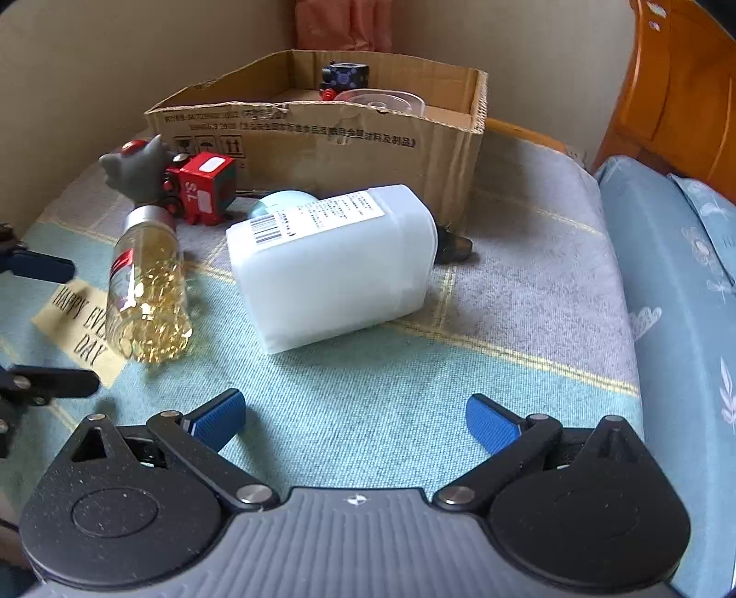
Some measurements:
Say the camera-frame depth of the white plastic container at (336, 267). 13.1cm
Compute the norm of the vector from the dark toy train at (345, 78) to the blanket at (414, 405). 33.4cm
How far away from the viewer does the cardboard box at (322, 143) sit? 19.2cm
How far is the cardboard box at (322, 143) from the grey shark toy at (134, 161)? 13.1cm
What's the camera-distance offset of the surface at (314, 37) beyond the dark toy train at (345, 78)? 32.3cm
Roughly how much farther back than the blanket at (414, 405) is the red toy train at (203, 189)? 4.2cm
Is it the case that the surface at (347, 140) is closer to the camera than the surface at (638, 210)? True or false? true
